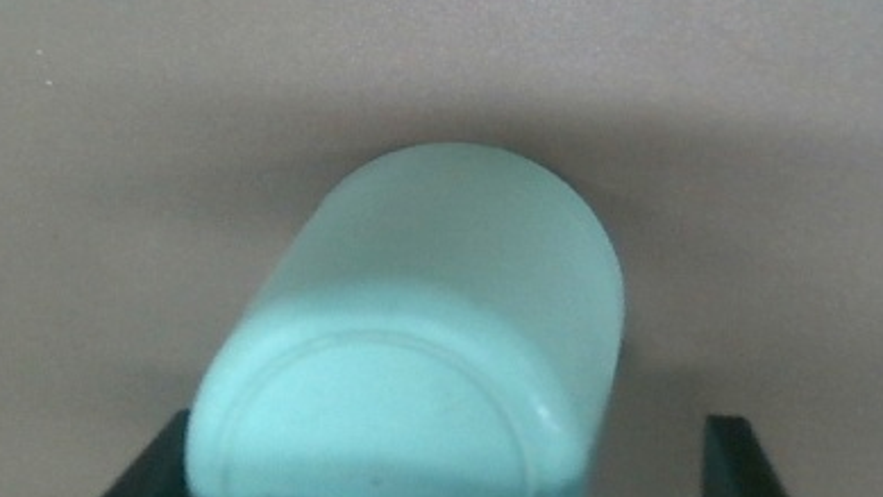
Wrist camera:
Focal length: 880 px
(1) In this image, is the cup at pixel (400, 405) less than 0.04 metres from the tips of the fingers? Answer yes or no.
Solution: no
